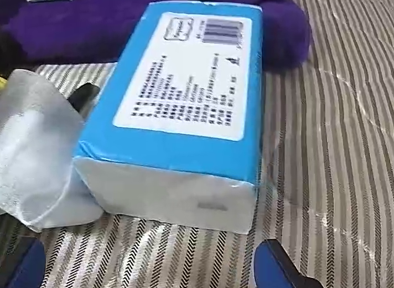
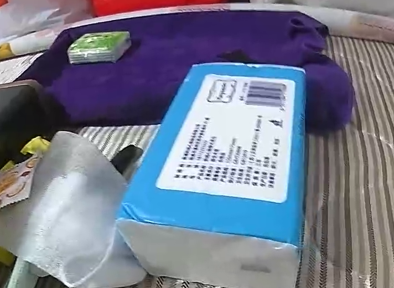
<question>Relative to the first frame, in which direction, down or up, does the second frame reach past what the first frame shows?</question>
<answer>up</answer>
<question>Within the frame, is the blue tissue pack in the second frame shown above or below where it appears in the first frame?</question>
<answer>below</answer>
